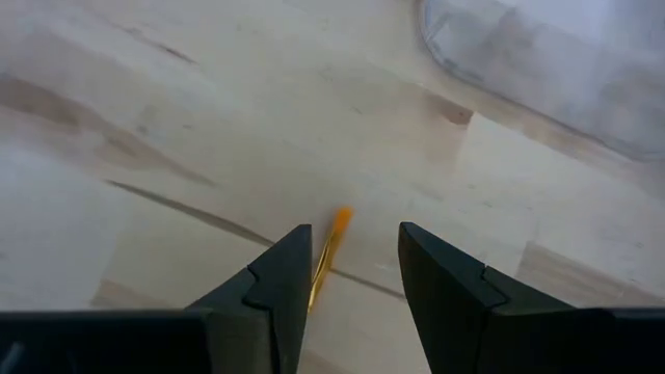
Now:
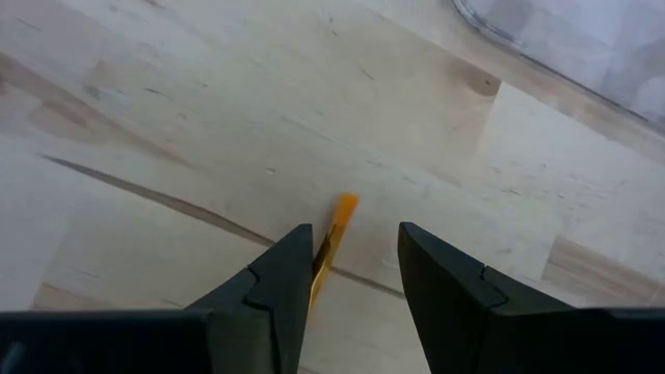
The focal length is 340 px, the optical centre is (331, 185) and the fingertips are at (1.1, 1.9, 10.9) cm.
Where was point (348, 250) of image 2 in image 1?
[346, 254]
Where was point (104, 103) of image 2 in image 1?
[151, 138]
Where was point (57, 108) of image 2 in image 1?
[116, 143]
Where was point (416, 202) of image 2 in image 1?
[403, 213]
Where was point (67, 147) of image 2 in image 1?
[122, 173]
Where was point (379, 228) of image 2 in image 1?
[373, 235]
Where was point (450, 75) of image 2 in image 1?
[429, 109]
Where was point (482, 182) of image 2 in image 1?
[459, 196]
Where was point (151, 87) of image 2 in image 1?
[187, 125]
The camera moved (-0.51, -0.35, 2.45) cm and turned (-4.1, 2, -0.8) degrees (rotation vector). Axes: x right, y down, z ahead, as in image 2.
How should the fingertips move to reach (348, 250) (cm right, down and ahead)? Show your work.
Same point in image 1: (346, 254)
Lens distortion: small
With the camera's turn undone = (346, 254) rotated by (4.1, -2, 0.8) degrees = (333, 229)
Shift in y = 229 - 250 = -21 px
Pixels from centre = 229 - 185 = 44 px
Depth = (focal length * move down - pixels from centre * move ahead) / shift = (340 * (-0.35) - 44 * 2.45) / (-21) = (-119 - 107.8) / (-21) = -226.8 / (-21) = 10.8 cm
Right of the camera = (x - centre x) * depth / focal length = (348 - 331) * 10.8 / 340 = 0.5 cm
Down from the camera = (y - centre y) * depth / focal length = (250 - 185) * 10.8 / 340 = 2.1 cm
From the fingertips = (right, down, depth) - fingertips = (0.5, 2.1, 10.8) - (1.1, 1.9, 10.9) = (-0.6, 0.2, -0.1) cm
Between the fingers? yes
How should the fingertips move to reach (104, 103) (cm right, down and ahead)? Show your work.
Same point in image 1: (151, 138)
Lens distortion: small
With the camera's turn undone = (151, 138) rotated by (4.1, -2, 0.8) degrees = (134, 109)
Shift in x = 134 - 104 = 30 px
Pixels from centre = 134 - 331 = -197 px
Depth = (focal length * move right - pixels from centre * move ahead) / shift = (340 * (-0.51) - (-197) * 2.45) / 30 = (-173.4 - (-482.65)) / 30 = 309.25 / 30 = 10.3 cm
Right of the camera = (x - centre x) * depth / focal length = (104 - 331) * 10.3 / 340 = -6.9 cm
Down from the camera = (y - centre y) * depth / focal length = (103 - 185) * 10.3 / 340 = -2.5 cm
From the fingertips = (right, down, depth) - fingertips = (-6.9, -2.5, 10.3) - (1.1, 1.9, 10.9) = (-8.0, -4.4, -0.6) cm
Between the fingers? no
